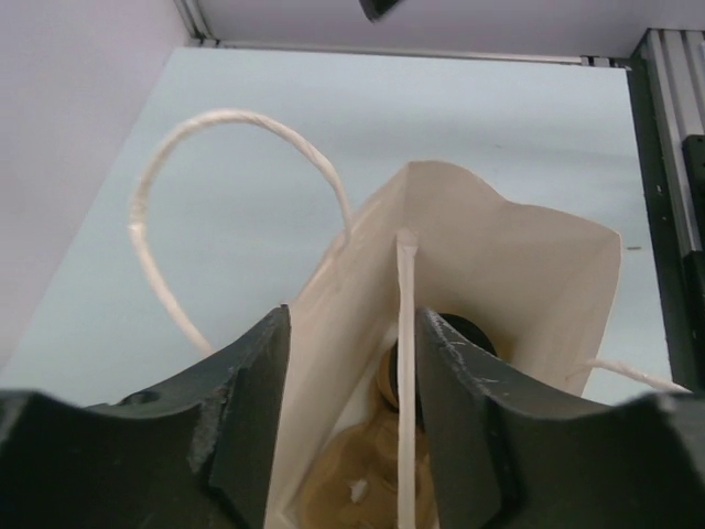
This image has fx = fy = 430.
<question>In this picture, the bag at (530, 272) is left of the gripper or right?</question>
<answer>right</answer>
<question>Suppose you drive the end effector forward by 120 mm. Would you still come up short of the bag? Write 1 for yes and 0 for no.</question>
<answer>0</answer>
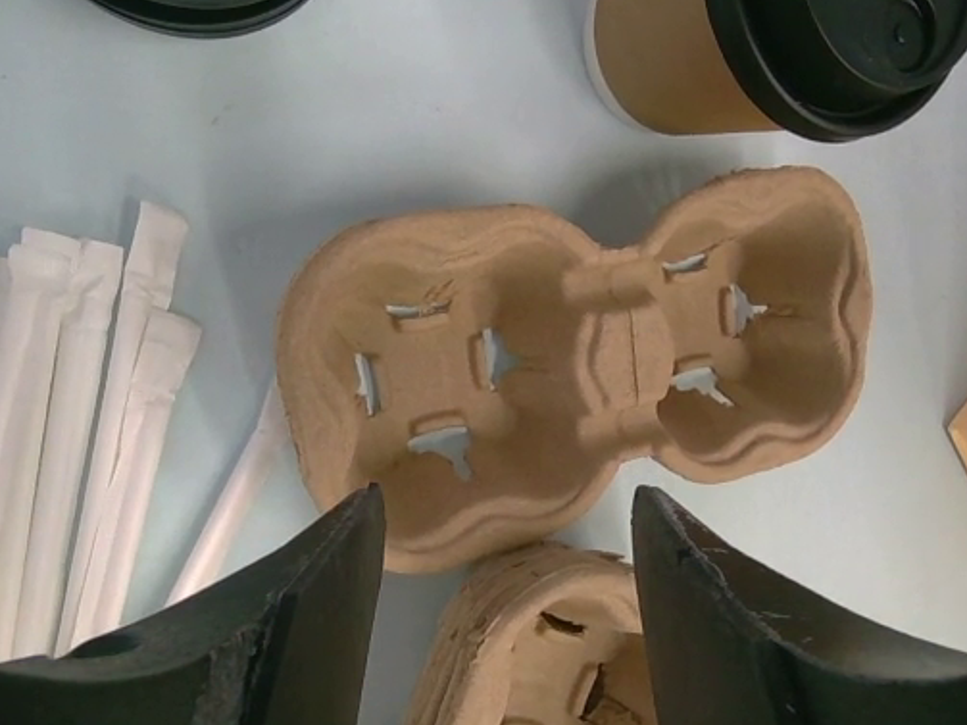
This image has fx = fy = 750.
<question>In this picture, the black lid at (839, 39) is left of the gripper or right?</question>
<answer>right</answer>
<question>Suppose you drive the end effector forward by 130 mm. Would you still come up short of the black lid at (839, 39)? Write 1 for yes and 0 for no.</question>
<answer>0</answer>
